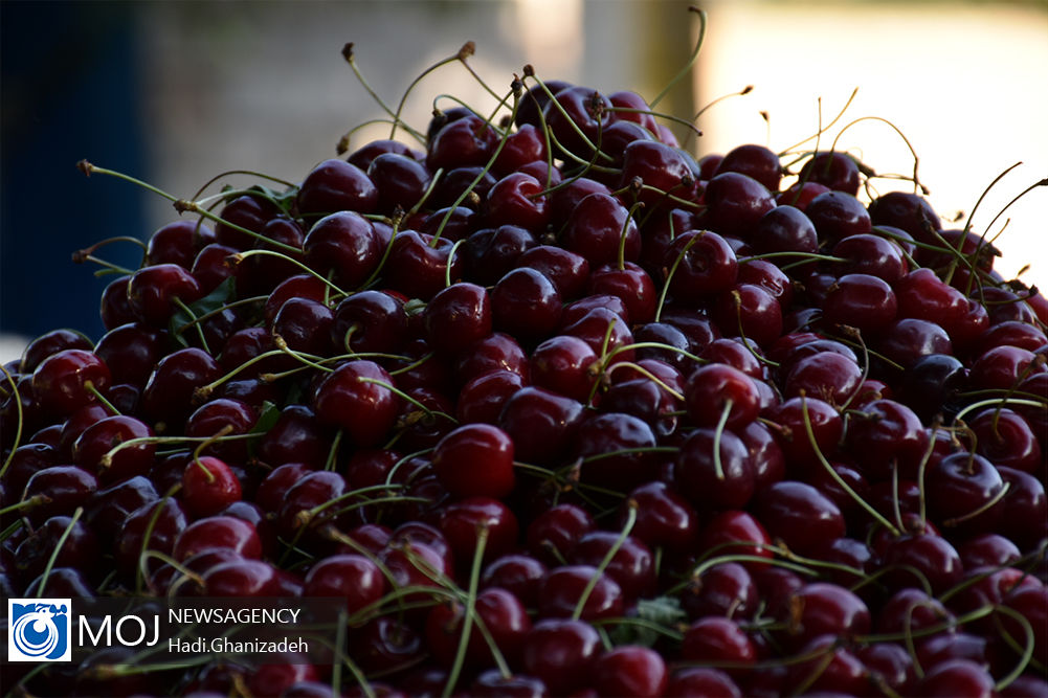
Query: Depth to the cherry stem at (x=838, y=475), please. [centimeters] Digits only.
Result: 45.2
Query: How far is the cherry at (x=540, y=424) from me, looking through this camera? [centimeters] Digits only.
Result: 45.2
Query: What is the depth value of the green cherry stem at (x=467, y=612)? [centimeters] Digits only.
Result: 39.1
Query: depth from camera for the dark red cherry at (x=799, y=515)
[centimeters] Digits only.
Result: 43.3
Query: Is the point at (x=982, y=555) more than 34 centimeters from where the picture was taken?
Result: Yes
Query: please estimate depth for the point at (x=463, y=147)
[centimeters] Digits only.
Result: 58.5
